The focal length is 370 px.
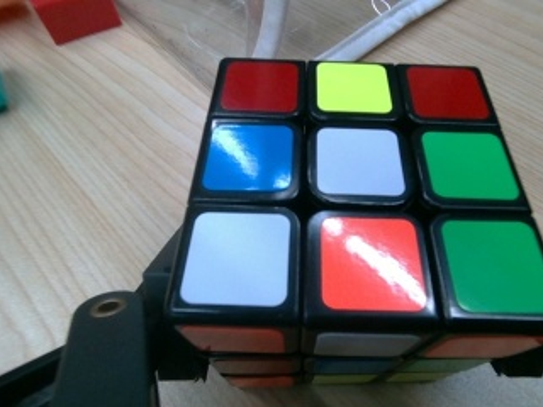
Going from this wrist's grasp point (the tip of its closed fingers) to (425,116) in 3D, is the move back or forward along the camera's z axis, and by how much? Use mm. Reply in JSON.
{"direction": "back", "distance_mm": 43}

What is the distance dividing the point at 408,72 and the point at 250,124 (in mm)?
35

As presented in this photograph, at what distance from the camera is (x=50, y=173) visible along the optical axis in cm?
14.1

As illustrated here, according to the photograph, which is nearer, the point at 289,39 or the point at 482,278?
the point at 482,278

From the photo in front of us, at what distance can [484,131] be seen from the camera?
66mm

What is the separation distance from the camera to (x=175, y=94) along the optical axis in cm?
16.0

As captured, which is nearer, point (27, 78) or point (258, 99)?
point (258, 99)

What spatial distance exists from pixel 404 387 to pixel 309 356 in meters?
0.05

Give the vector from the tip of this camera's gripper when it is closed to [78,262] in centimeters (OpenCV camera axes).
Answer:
(-7.8, 1.2, 0.9)

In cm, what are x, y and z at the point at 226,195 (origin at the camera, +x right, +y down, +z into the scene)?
(-0.7, -0.1, 6.1)

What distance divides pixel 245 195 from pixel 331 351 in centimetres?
2.9

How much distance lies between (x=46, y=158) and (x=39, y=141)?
10mm

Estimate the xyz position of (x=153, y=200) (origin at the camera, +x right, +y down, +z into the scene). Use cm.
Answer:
(-4.0, -0.1, 13.1)

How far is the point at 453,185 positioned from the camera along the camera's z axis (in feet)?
0.20

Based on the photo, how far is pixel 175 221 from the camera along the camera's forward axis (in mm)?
126

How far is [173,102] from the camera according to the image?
15.8 centimetres

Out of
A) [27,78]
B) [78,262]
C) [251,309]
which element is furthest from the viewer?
[27,78]

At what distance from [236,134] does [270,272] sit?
0.090 feet

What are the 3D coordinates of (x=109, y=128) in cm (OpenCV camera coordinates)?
(-6.4, -3.0, 15.2)

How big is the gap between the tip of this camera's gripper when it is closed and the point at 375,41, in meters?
0.11

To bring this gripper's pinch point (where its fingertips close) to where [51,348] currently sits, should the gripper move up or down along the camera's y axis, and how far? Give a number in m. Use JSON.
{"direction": "down", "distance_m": 0.033}

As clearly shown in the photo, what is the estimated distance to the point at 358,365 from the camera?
69 mm

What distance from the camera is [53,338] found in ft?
0.35

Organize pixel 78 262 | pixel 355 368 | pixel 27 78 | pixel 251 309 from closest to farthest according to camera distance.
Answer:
pixel 251 309, pixel 355 368, pixel 78 262, pixel 27 78

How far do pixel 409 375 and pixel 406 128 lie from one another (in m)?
0.05

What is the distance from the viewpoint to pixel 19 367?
9.5 centimetres
